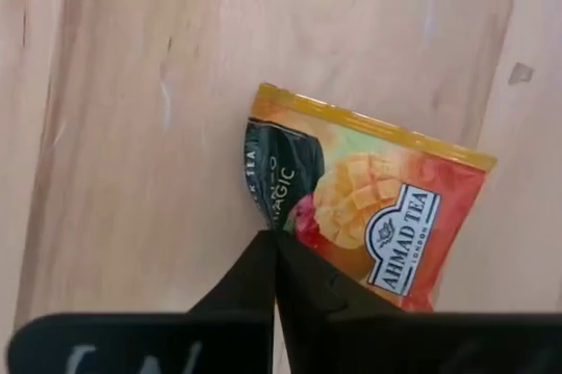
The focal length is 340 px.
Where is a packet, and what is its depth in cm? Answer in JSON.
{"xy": [364, 186], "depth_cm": 9.6}
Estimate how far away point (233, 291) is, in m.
0.067
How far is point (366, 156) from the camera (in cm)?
9.5
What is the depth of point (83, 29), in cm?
9.4
